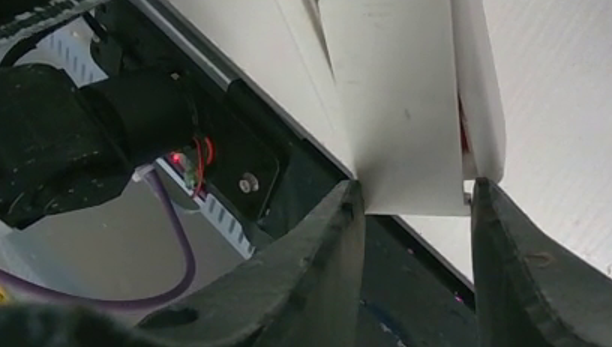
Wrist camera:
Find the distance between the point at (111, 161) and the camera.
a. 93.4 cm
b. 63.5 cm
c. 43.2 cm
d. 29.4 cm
c
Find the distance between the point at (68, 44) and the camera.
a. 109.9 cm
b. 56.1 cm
b
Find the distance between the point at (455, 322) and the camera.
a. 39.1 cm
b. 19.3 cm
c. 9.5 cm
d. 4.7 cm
a
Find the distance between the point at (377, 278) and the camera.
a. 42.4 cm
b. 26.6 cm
a
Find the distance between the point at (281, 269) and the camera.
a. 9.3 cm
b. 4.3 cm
a
